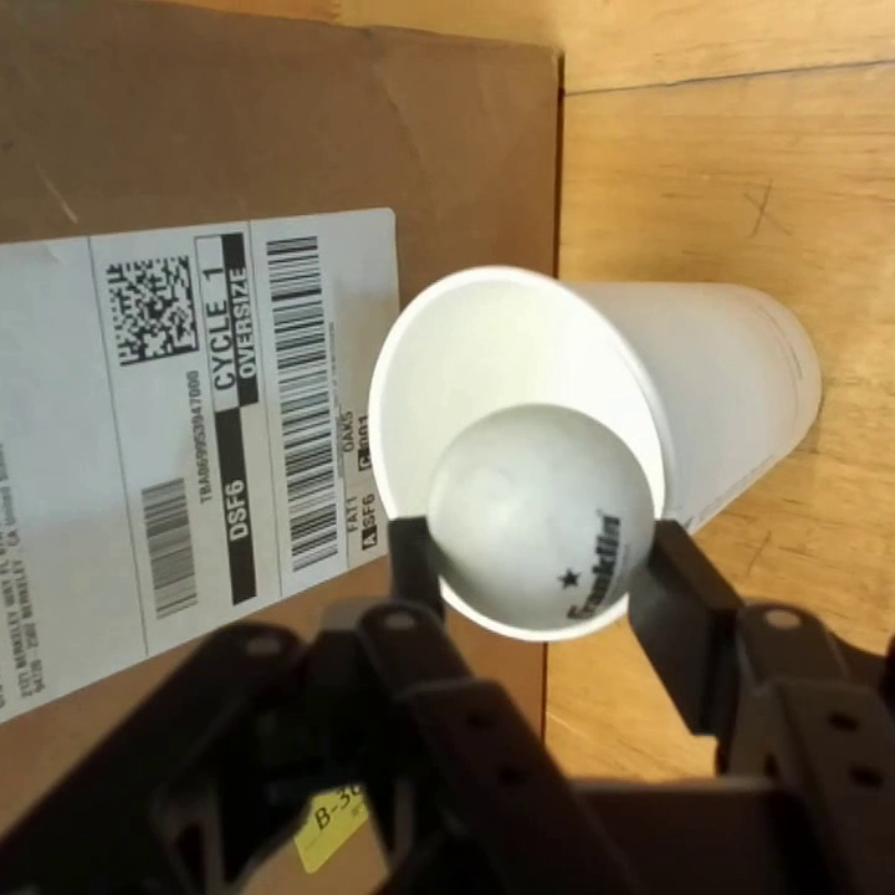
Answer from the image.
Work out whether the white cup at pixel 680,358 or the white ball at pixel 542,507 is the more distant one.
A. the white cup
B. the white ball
A
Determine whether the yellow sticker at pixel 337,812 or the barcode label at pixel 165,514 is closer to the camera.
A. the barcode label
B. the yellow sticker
A
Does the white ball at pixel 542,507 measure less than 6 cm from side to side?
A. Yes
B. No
A
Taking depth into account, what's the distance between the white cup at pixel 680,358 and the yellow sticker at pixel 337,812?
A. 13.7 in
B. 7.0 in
B
